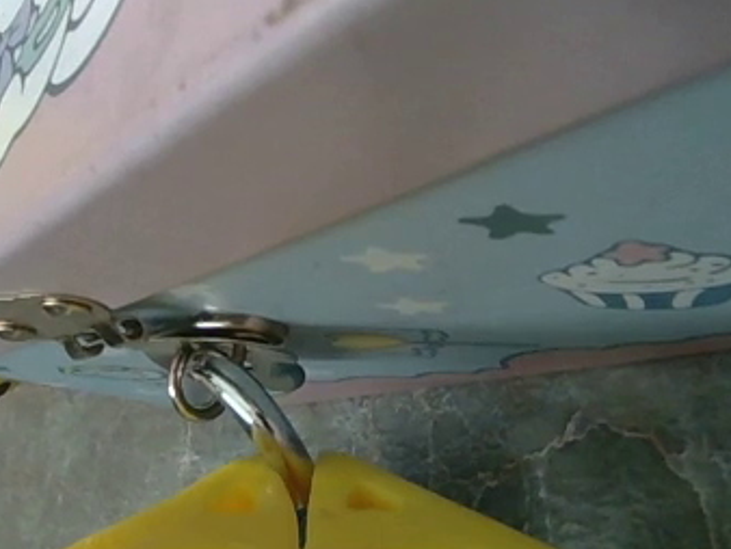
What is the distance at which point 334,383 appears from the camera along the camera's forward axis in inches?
5.24

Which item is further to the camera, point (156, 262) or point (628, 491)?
point (628, 491)

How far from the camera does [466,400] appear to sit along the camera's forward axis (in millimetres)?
126

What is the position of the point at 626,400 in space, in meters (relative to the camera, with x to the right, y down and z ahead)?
(0.031, 0.015, 0.106)

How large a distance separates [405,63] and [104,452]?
205 mm

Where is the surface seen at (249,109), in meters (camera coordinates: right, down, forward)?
(-0.006, -0.009, 0.045)

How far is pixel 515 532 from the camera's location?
0.08m

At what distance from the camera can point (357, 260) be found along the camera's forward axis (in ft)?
0.23

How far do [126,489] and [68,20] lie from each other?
162mm

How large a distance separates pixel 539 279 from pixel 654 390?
0.124 feet

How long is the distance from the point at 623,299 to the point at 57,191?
1.96 inches

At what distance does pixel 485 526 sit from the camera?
0.08m

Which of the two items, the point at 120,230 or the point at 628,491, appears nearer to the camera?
the point at 120,230

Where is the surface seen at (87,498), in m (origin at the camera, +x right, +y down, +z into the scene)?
(-0.073, 0.059, 0.225)

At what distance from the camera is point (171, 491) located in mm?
189

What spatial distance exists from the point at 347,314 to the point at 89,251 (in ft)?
0.09

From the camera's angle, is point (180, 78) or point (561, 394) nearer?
point (180, 78)

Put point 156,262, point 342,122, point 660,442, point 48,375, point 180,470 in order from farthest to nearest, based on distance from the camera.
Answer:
1. point 180,470
2. point 48,375
3. point 660,442
4. point 156,262
5. point 342,122

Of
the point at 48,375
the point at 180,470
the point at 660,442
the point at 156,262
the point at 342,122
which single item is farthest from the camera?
the point at 180,470

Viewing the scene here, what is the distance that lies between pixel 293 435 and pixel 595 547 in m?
0.04

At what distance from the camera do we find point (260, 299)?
0.08 m

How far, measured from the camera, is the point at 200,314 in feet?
0.29

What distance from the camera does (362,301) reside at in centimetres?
8.1
